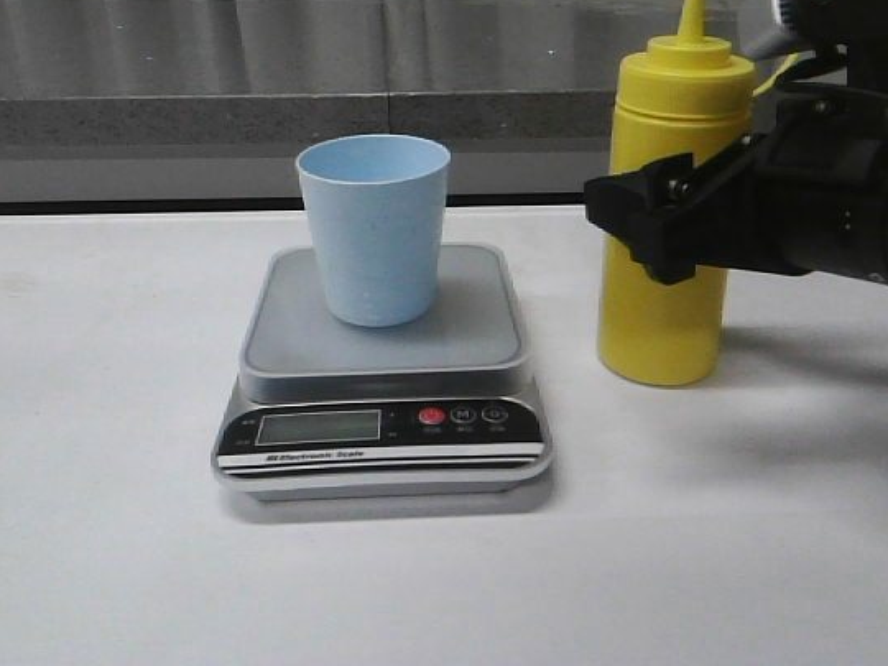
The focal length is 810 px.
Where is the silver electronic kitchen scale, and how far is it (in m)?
(321, 403), 0.376 m
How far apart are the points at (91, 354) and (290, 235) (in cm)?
19.2
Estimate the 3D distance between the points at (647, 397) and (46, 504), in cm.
28.4
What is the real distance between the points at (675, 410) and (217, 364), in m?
0.245
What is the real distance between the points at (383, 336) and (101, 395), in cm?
15.3
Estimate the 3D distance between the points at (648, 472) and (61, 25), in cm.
120.6
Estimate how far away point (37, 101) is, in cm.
62.5
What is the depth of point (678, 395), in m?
0.415
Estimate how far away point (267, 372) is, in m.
0.378
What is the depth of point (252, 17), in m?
1.213
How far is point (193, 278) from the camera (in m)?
0.548
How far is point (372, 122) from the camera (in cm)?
63.3
